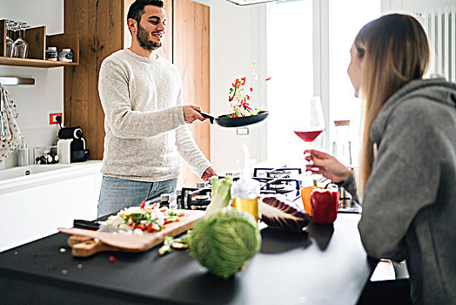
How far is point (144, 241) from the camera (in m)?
1.210
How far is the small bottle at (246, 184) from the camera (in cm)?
144.8
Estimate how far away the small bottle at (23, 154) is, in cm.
325.2
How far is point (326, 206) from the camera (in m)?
1.481
